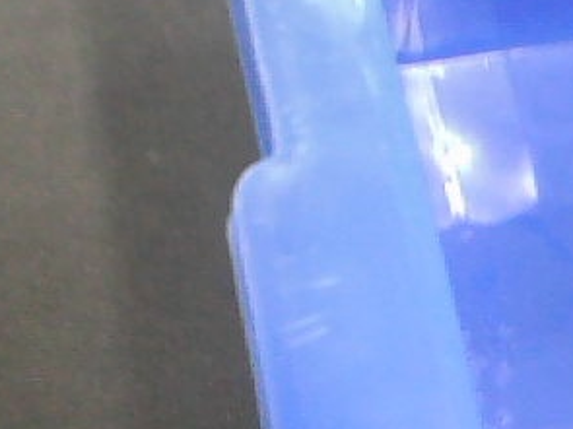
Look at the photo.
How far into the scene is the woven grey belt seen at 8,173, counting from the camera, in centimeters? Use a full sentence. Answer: The range from the camera to the woven grey belt seen at 8,173 is 43.8cm.
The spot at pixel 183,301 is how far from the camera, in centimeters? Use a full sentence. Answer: In this image, the depth of the spot at pixel 183,301 is roughly 38.7cm.
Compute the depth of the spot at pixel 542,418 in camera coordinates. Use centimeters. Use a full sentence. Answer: The camera sees the spot at pixel 542,418 at a depth of 26.3cm.
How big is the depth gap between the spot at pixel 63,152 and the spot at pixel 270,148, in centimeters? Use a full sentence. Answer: Measured from the camera, the spot at pixel 63,152 sits behind the spot at pixel 270,148 by 33.4cm.
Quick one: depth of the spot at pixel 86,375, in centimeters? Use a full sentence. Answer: The distance between the lens and the spot at pixel 86,375 is 38.1cm.
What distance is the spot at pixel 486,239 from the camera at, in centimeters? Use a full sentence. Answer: From the lens, the spot at pixel 486,239 is about 28.7cm away.
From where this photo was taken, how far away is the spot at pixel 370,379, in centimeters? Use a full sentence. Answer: The range from the camera to the spot at pixel 370,379 is 9.5cm.
